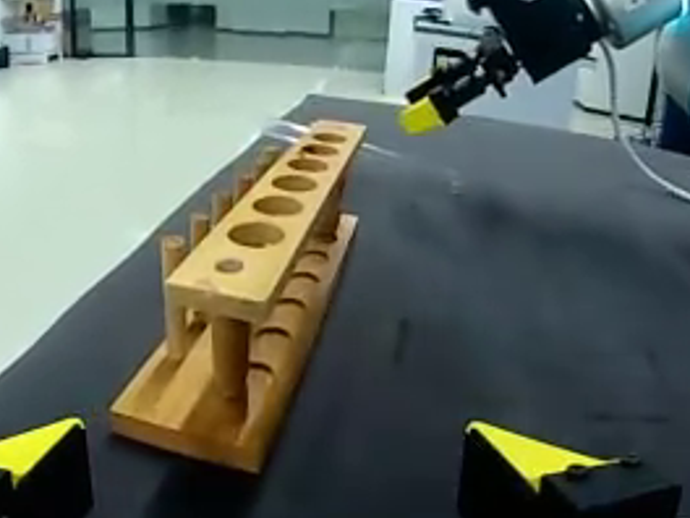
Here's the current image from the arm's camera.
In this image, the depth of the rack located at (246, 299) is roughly 7.1 inches.
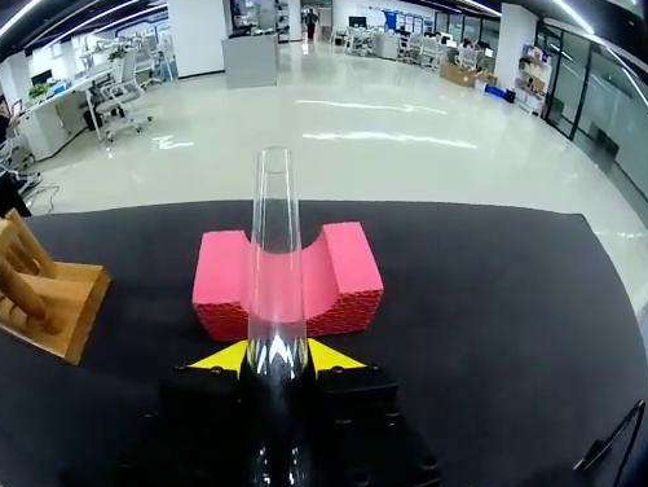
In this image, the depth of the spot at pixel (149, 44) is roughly 127.5 inches.
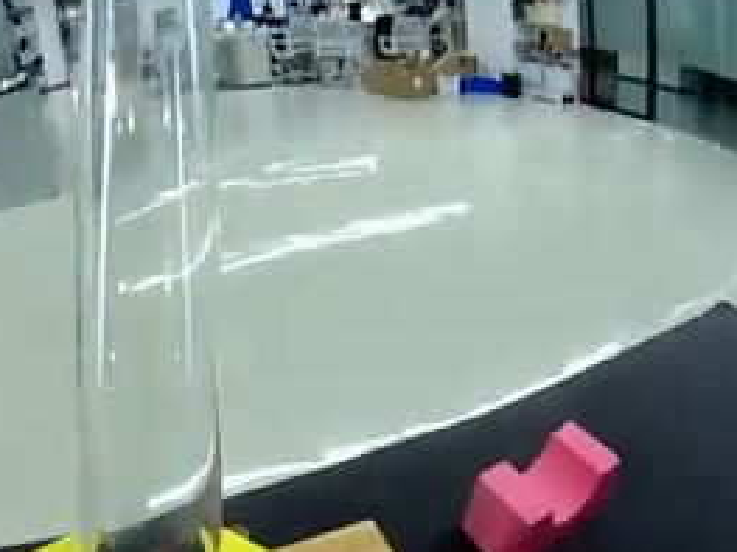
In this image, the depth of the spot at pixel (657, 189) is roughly 146.0 inches.
